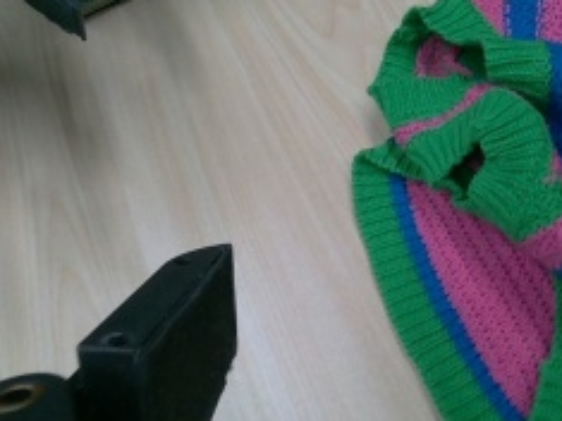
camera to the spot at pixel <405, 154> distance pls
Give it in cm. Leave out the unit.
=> 21.1
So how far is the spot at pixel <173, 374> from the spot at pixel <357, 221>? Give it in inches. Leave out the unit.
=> 6.3
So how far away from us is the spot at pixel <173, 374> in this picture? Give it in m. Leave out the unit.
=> 0.072
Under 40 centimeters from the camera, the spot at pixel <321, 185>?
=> yep
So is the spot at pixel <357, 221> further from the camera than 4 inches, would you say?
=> yep
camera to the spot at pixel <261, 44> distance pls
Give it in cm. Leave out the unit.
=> 29.4
